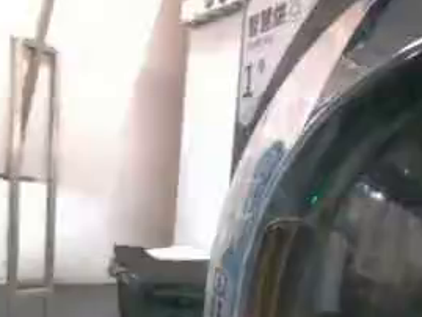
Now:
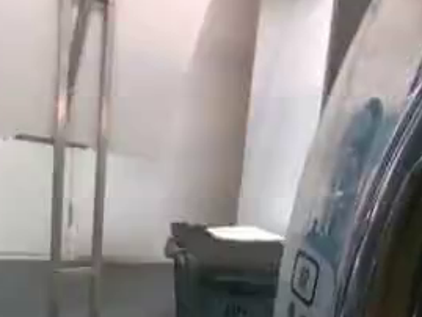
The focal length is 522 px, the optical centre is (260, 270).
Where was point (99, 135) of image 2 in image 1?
[49, 170]
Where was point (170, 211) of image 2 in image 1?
[113, 234]
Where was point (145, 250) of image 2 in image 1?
[89, 271]
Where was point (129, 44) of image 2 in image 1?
[74, 91]
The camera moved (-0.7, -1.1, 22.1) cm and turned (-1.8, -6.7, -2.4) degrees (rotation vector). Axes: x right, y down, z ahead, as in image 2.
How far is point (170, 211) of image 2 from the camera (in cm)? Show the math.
In image 1: (113, 234)
Lens distortion: small
Without the rotation = (113, 234) rotated by (1.8, 6.7, 2.4) degrees = (179, 214)
Disparity in x = 179 − 170 = 9 px, too small to triangulate
Estimated depth ≈ 319.6 cm
